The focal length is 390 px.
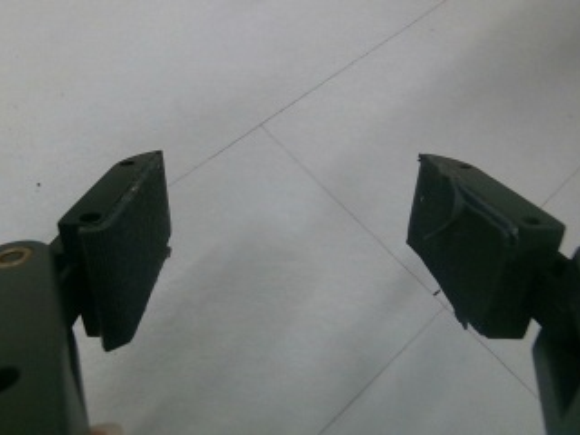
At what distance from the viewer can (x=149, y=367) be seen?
0.377 ft

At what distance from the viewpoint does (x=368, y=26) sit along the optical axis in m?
0.180

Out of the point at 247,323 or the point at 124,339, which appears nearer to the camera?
the point at 124,339

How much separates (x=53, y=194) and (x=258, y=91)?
87mm

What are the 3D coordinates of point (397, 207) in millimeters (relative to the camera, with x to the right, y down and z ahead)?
(38, -4, 143)

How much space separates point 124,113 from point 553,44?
0.188 m

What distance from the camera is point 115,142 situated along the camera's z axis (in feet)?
0.478

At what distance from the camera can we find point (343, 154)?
15.1 cm

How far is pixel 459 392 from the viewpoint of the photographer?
119mm

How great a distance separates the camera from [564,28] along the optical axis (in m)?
0.186

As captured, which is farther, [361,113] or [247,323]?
[361,113]

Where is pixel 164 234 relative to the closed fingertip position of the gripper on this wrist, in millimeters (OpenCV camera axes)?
(-34, 9, 2)

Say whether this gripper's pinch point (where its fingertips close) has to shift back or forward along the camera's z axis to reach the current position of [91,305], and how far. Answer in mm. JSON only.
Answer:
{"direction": "back", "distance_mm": 27}

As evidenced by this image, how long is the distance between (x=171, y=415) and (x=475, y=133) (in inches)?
5.82

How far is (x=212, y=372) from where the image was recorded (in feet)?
0.380

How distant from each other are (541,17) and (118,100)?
0.193 metres

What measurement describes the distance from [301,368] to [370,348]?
0.022 m

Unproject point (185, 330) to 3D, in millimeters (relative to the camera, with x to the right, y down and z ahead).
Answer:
(-32, 35, 120)

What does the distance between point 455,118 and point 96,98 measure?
0.474 feet

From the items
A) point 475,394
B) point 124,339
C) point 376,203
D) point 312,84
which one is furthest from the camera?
point 312,84

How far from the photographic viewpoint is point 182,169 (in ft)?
0.470

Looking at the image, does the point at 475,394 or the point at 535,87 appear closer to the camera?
the point at 475,394

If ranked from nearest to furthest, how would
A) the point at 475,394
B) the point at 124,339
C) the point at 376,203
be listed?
the point at 124,339
the point at 475,394
the point at 376,203

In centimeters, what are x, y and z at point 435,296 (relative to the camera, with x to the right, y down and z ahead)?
(4.7, 2.6, 13.0)

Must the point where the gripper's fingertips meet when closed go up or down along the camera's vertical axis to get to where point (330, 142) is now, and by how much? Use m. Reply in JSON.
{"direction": "up", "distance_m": 0.024}

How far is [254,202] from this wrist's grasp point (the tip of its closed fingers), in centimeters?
3.4

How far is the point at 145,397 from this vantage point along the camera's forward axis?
0.111 m
